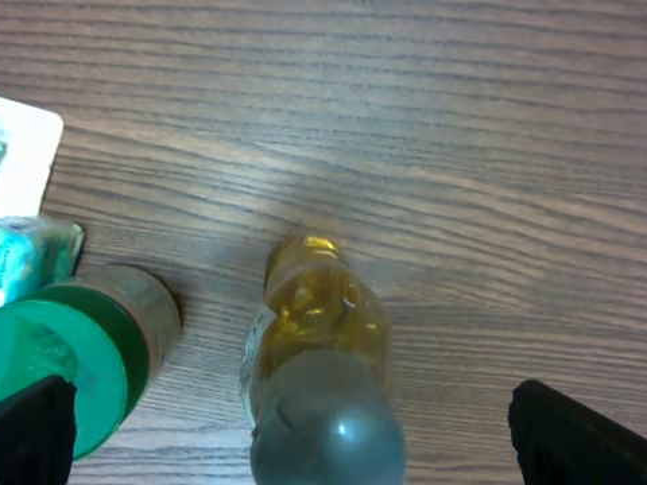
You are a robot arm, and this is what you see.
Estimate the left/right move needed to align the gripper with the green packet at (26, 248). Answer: My estimate is 0.122 m left.
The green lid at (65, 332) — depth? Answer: It's about 0.161 m away.
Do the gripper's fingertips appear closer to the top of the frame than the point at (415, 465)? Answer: Yes.
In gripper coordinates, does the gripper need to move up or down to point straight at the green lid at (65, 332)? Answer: It's down in the gripper's frame.
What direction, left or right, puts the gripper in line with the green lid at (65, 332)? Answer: Going by the photo, left.
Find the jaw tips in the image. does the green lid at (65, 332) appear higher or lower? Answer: In the image, the green lid at (65, 332) appears higher than the jaw tips.
